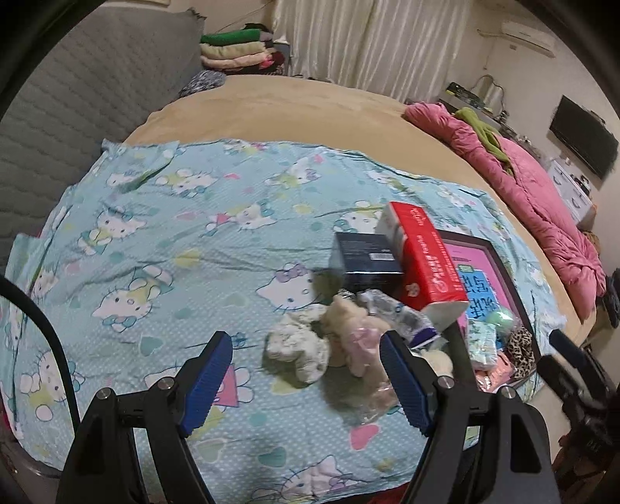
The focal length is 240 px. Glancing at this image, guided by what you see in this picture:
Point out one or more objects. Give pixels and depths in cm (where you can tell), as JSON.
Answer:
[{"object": "whitish plush", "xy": [298, 347], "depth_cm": 21.7}, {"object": "light blue cartoon-print sheet", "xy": [162, 240], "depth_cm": 30.1}, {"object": "pink duvet", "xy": [535, 194]}, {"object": "pink-dressed bear", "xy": [354, 330], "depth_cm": 21.4}]

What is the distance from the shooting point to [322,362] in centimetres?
22.7

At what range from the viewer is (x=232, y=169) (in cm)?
44.1

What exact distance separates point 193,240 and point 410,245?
294mm

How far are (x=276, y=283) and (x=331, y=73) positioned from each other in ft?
9.009

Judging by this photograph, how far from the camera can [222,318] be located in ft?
0.837

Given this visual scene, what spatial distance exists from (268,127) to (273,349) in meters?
0.613

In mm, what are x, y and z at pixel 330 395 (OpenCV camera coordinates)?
(25, 133, 230)

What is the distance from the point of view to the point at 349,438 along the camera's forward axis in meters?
0.200

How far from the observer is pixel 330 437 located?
0.198m

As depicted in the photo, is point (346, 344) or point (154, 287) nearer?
point (346, 344)

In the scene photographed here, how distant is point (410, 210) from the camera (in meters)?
0.319

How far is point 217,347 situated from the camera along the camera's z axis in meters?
0.099

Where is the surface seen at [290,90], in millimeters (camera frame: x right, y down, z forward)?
(-89, -922, 955)

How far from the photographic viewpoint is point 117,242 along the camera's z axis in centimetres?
27.7

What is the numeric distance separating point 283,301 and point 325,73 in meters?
2.755

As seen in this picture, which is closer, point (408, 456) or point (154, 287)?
point (408, 456)
